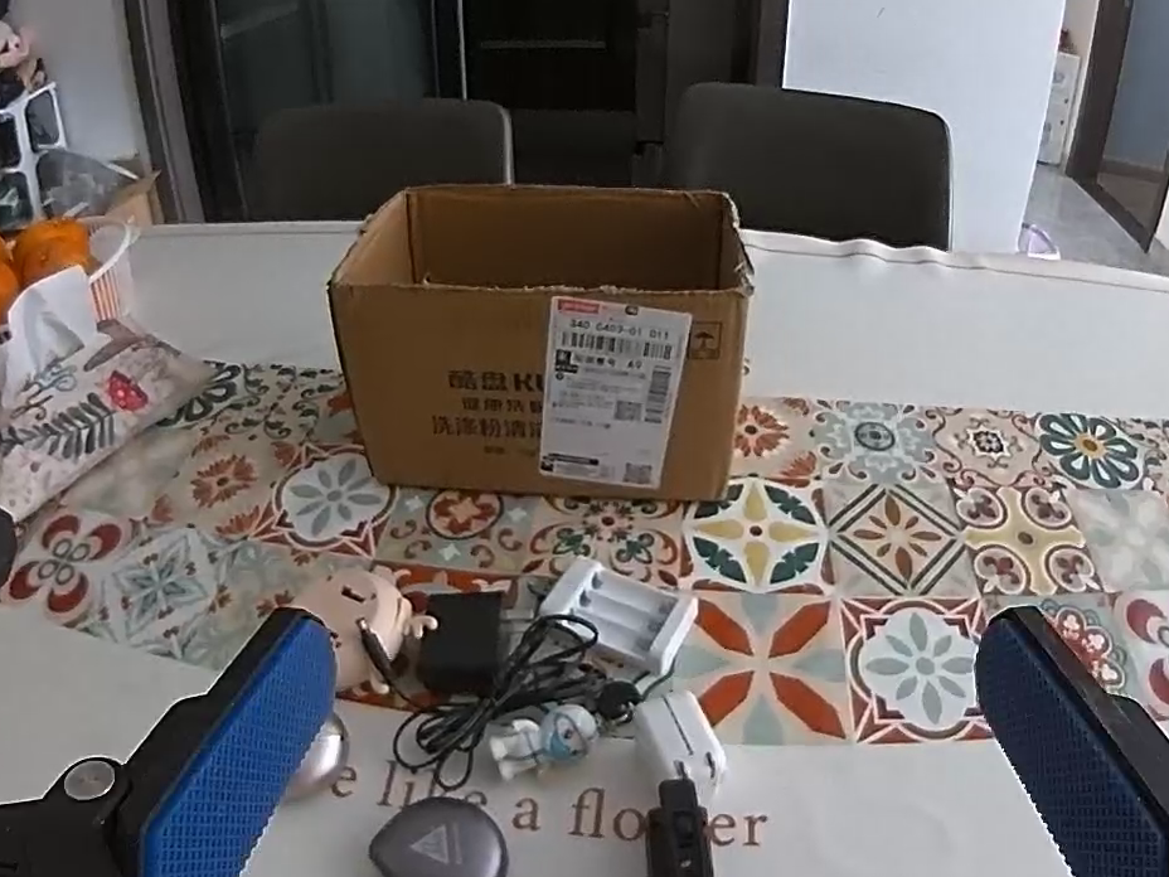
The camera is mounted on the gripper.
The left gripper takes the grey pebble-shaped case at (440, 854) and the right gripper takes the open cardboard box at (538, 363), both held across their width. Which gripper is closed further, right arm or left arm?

left arm

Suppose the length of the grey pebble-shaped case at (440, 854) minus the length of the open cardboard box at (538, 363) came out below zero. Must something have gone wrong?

no

